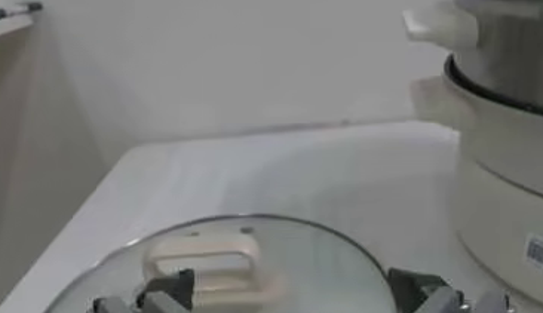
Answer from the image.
What distance is the point at (36, 252) from the camera at? 84.1cm
I need to know: is the point at (361, 208) nearer the camera than the point at (509, 52) is? Answer yes or no. no
depth check: the point at (315, 126) beyond the point at (515, 104)? Answer yes or no. yes
Depth reading at the point at (126, 61)? 69.6cm
Tell me the distance from the viewpoint to the point at (128, 40). 68.4cm
The point at (128, 40) and the point at (515, 104): distance? 53.7cm
In three-dimensional space, how far apart are the point at (509, 52) and the point at (315, 126)? 42.3cm
